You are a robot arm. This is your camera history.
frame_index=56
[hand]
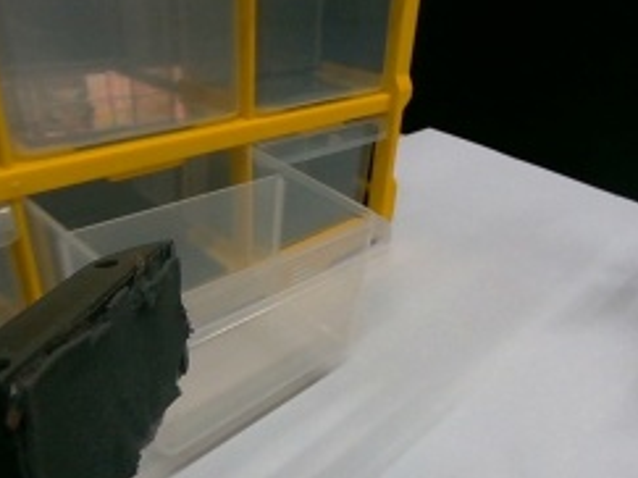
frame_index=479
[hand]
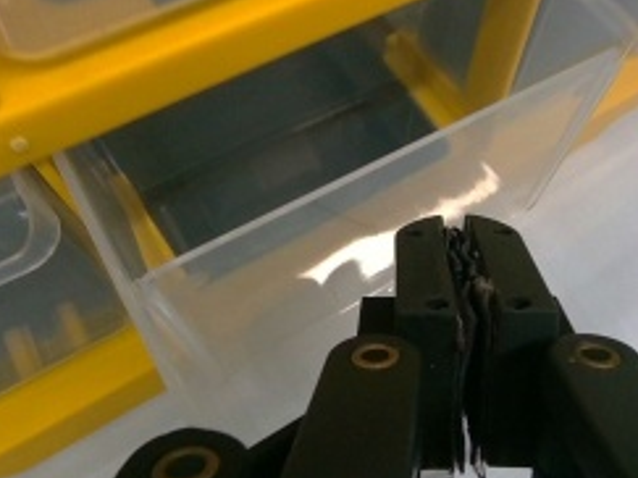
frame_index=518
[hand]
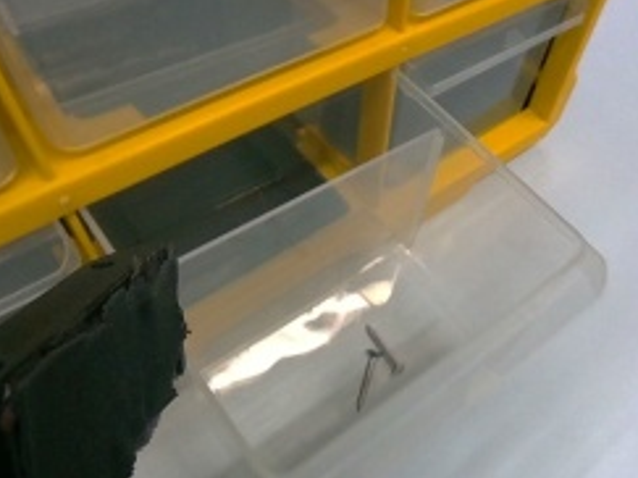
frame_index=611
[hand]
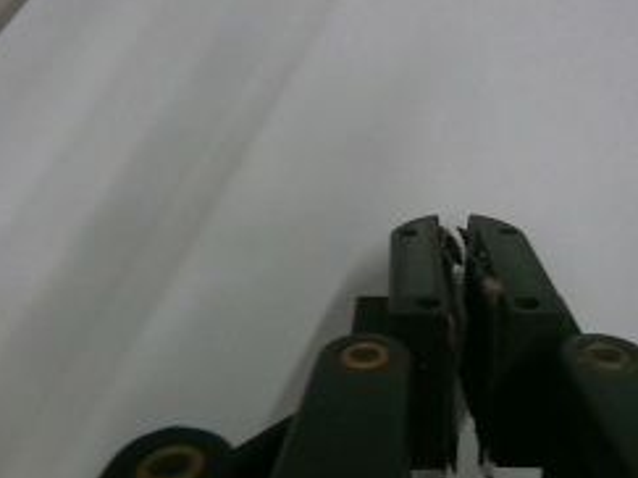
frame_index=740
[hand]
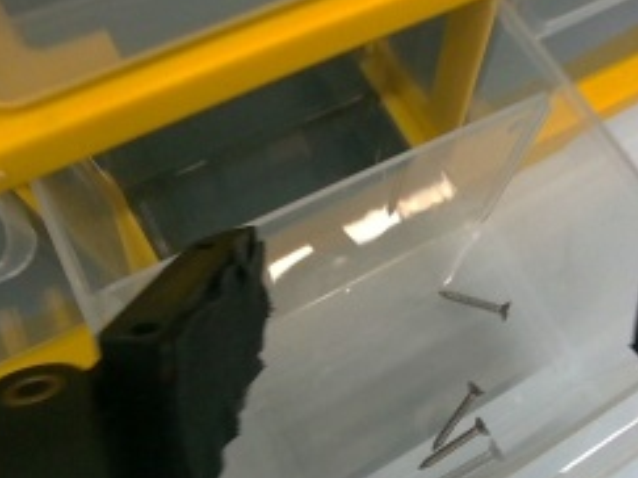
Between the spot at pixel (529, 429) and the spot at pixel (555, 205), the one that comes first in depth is the spot at pixel (555, 205).
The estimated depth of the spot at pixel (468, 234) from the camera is 22.7 cm.
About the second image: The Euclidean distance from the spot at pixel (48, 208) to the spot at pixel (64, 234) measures 1.8 cm.
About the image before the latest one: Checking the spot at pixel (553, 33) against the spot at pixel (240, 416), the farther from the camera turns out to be the spot at pixel (553, 33).
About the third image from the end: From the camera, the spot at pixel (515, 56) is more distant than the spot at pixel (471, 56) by 4.1 cm.
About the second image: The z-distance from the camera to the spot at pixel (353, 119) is 21.2 cm.
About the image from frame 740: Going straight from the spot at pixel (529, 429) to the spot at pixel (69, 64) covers 17.9 cm.
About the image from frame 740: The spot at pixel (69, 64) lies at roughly 10.8 cm from the camera.
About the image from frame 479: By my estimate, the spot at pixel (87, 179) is 11.7 cm from the camera.
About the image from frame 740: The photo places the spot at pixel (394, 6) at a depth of 12.6 cm.
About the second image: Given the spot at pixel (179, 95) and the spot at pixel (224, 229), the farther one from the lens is the spot at pixel (224, 229).
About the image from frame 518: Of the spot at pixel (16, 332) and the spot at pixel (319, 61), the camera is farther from the spot at pixel (319, 61).
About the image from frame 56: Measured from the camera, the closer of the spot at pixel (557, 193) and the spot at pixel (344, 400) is the spot at pixel (344, 400).
